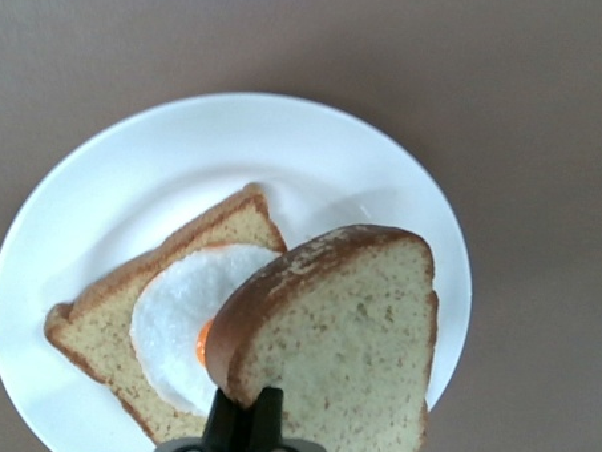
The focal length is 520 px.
the spot at (319, 177) camera depth - 240 mm
farther of the spot at (144, 327) and the spot at (223, 333) - the spot at (144, 327)
camera-to-spot at (242, 45) distance - 232 mm
sensor-to-spot at (242, 212) distance - 236 mm
the spot at (144, 327) / the spot at (242, 45) distance - 133 mm
estimated depth of the spot at (445, 97) - 256 mm
distance from the spot at (445, 97) to the spot at (223, 333) - 169 mm
